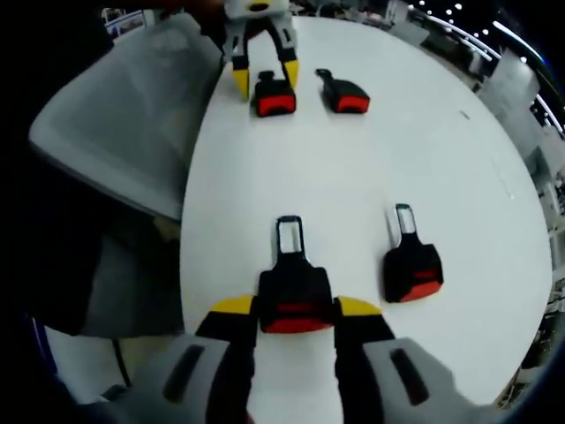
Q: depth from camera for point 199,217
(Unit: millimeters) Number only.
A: 160
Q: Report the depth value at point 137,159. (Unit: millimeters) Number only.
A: 127
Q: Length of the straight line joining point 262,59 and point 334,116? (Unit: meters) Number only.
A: 0.269
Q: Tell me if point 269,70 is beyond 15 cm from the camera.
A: Yes
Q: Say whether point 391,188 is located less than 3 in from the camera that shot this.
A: No
